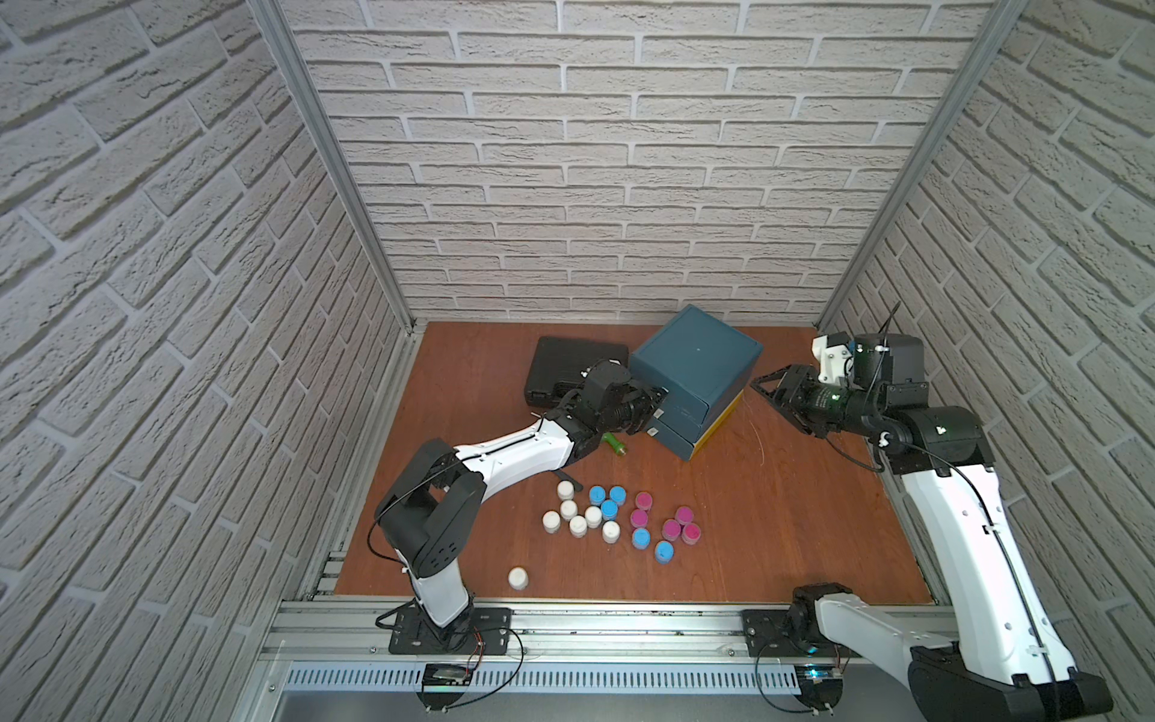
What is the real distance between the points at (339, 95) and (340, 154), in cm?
11.5
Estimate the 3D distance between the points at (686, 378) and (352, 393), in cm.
75.2
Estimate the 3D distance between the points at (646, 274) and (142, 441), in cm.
97.8
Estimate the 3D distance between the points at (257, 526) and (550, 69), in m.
0.929
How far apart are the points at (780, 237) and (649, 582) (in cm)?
83.5
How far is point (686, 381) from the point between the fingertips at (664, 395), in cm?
5.2
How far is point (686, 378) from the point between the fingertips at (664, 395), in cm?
5.4
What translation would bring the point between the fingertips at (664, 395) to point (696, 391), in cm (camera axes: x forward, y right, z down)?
-4.2, 5.2, -1.0
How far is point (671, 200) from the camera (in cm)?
98.9
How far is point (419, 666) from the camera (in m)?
0.727
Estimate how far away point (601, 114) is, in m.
0.842
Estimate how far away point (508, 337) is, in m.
1.206
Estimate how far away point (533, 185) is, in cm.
95.8
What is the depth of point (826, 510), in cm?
90.1
